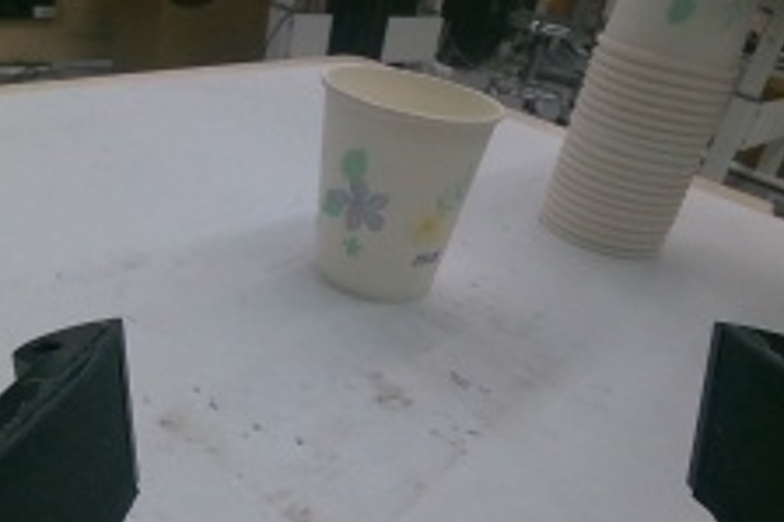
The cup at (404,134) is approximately 59 millimetres in width.
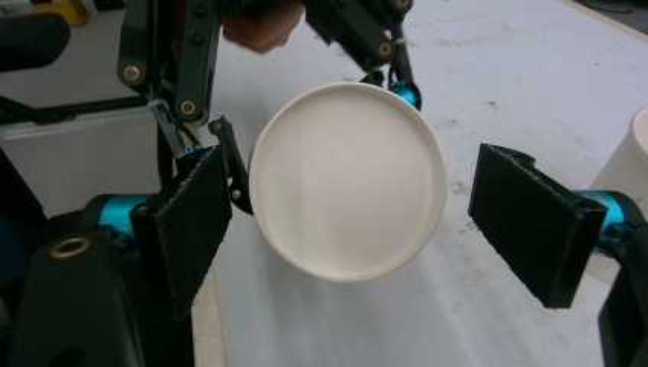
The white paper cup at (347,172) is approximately 56 millimetres in width.
